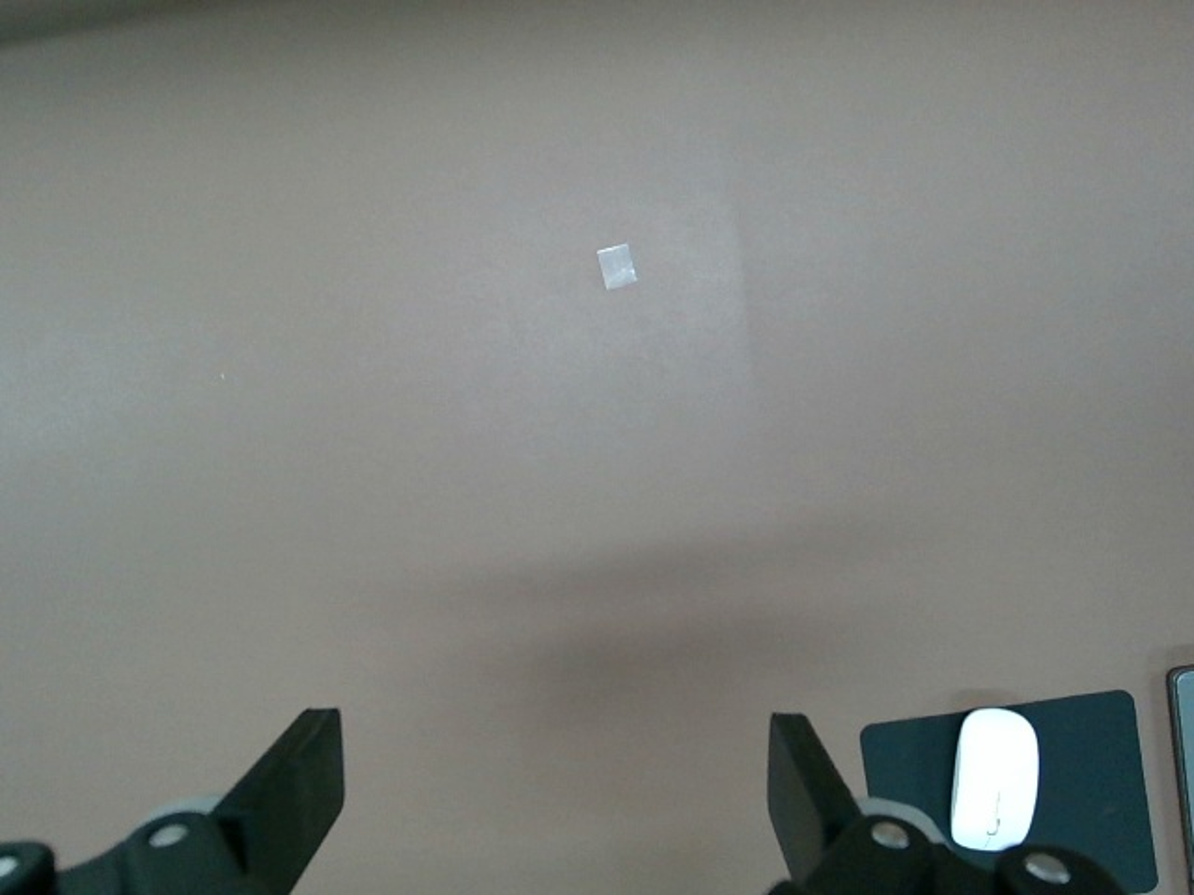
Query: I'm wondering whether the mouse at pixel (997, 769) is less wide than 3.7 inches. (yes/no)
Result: Yes.
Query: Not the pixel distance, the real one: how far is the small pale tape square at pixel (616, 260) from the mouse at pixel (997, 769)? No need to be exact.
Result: roughly 19 inches
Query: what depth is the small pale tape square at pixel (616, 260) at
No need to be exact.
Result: 21 inches, roughly.
